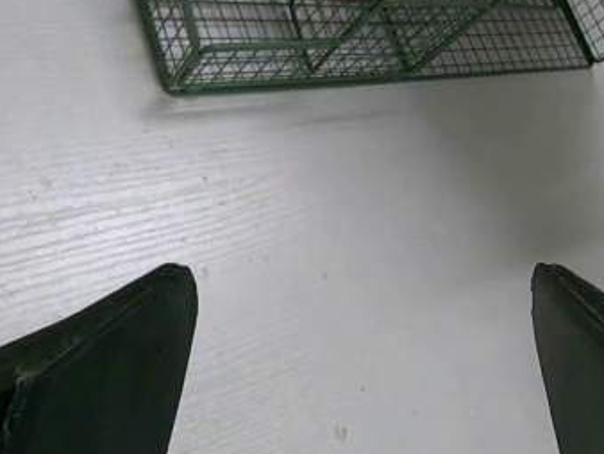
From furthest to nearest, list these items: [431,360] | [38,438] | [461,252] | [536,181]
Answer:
[536,181]
[461,252]
[431,360]
[38,438]

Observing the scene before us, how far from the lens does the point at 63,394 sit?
0.095 meters

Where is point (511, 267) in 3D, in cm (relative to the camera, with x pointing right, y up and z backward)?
(14.1, -2.7, -45.8)

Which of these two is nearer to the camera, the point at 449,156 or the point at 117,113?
the point at 117,113

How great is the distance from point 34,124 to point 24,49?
0.041m

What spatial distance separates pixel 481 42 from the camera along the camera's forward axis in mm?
527

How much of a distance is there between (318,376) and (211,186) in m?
0.113

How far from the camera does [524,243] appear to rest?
0.471 meters

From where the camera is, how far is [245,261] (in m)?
0.369

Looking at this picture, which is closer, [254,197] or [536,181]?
[254,197]

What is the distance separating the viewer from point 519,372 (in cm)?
42.7

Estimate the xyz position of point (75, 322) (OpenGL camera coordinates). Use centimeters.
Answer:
(-3.4, -1.5, -11.3)

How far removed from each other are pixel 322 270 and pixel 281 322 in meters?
0.040

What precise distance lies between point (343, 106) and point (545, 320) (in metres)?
0.321

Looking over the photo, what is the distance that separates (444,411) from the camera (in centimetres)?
39.1

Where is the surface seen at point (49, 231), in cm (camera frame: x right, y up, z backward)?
(-11.2, -0.2, -32.9)

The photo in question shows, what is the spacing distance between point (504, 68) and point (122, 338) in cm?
47.7

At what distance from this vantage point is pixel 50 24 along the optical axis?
366mm

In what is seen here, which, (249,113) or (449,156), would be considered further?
(449,156)

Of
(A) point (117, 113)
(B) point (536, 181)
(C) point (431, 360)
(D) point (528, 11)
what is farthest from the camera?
(D) point (528, 11)

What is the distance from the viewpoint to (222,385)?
340 mm

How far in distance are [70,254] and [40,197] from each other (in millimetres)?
30

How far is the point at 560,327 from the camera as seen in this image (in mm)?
121
